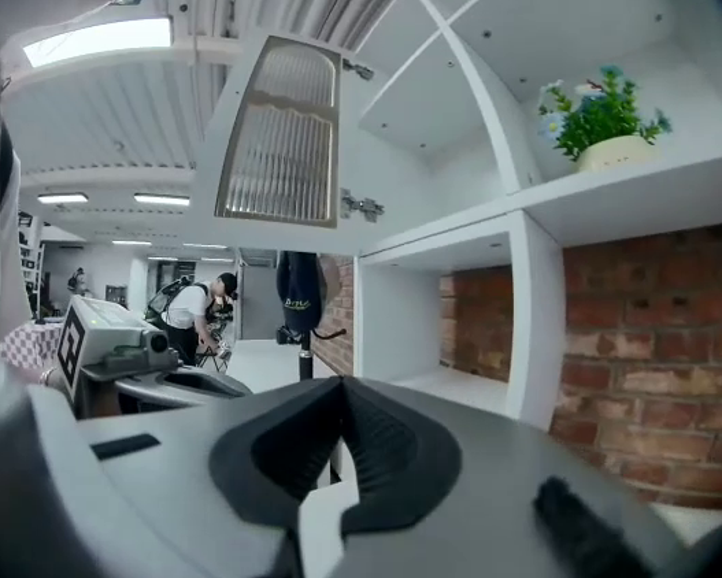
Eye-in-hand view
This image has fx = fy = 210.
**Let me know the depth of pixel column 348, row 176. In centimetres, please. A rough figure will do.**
About 38 centimetres.

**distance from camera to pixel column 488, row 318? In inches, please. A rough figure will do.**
The depth is 18 inches.

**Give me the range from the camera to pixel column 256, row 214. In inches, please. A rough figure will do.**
About 12 inches from the camera.

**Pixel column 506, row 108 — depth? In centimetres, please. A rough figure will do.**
Estimated at 18 centimetres.

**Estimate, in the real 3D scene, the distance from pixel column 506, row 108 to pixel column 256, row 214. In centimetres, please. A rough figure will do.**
About 39 centimetres apart.

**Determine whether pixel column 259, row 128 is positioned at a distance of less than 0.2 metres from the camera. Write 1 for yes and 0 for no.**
0

